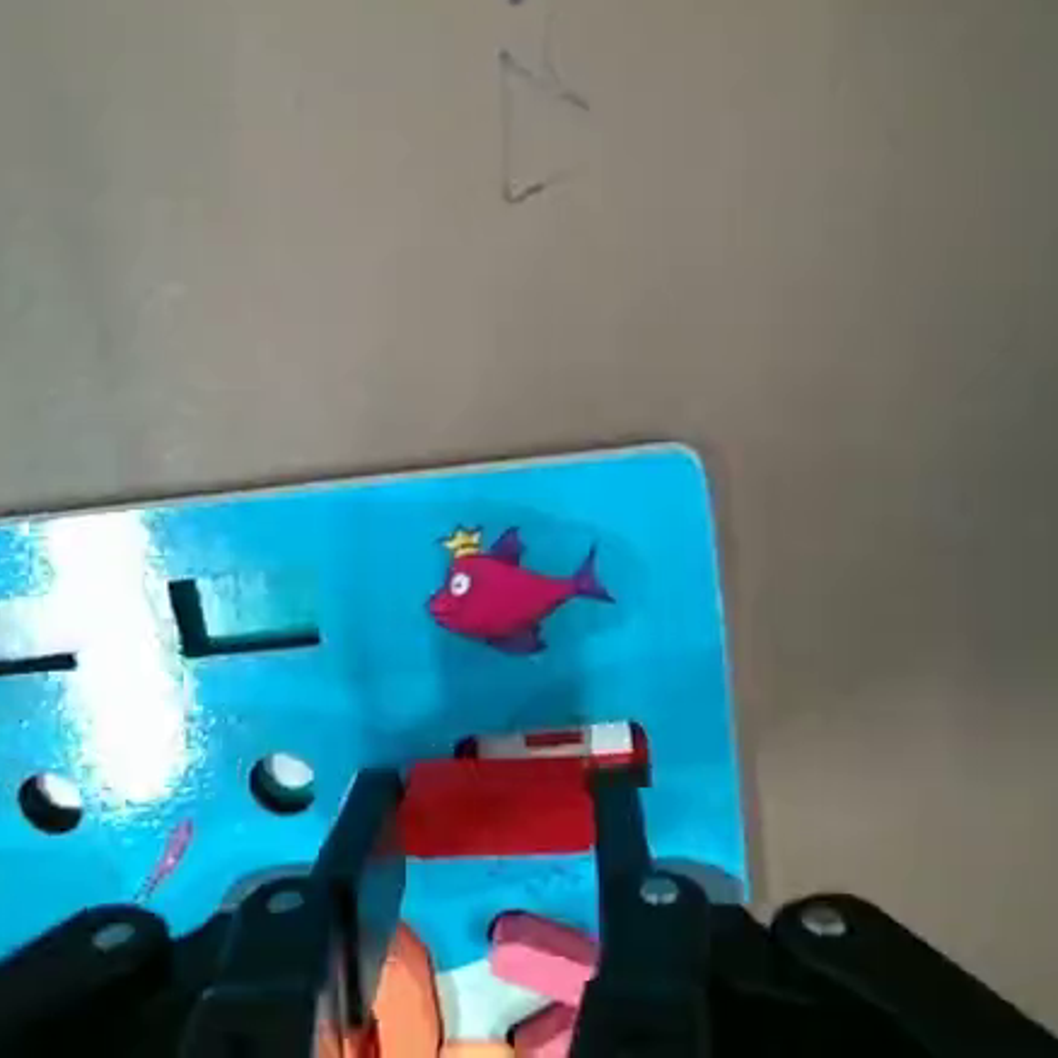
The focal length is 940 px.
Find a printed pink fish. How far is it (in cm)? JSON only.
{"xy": [177, 841], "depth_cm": 17.4}
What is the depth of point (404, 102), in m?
0.144
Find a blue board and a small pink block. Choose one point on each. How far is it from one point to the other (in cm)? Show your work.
Blue board: pixel (129, 653), depth ≈ 16.6 cm
Small pink block: pixel (542, 955), depth ≈ 16.6 cm
Offset across the image ≈ 9.1 cm
Depth offset = 16.6 - 16.6 = 0.0 cm
Total distance = √(offset across the image² + depth offset²) = √(9.1² + 0.0²) = 9.1 cm
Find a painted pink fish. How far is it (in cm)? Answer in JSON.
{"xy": [489, 600], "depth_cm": 15.9}
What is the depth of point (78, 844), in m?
0.175
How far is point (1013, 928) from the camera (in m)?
0.172
